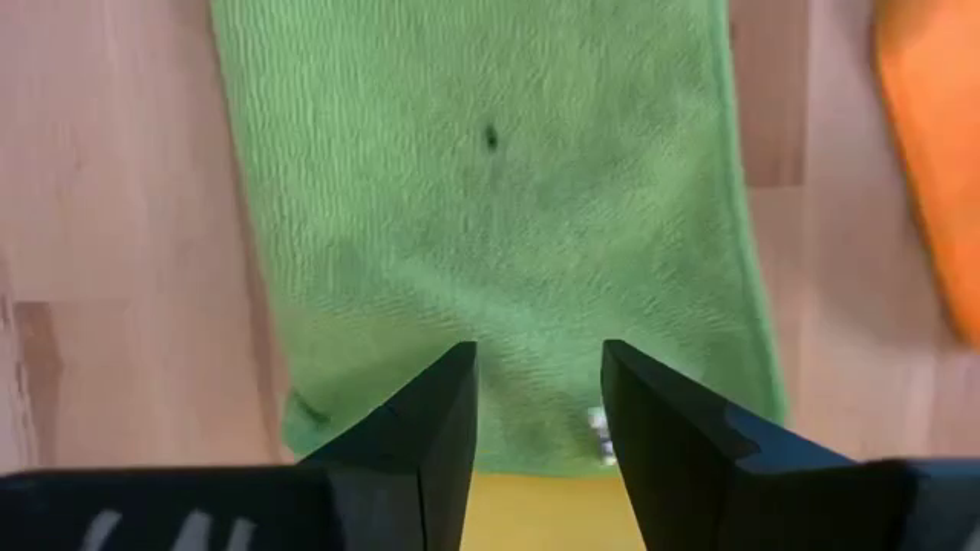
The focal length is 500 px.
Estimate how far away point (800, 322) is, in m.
0.158
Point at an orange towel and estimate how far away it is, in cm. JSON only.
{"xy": [927, 29], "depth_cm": 14.1}
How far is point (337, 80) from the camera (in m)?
0.147
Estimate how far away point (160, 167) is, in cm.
15.8
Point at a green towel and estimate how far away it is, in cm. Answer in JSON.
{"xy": [487, 144], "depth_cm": 14.6}
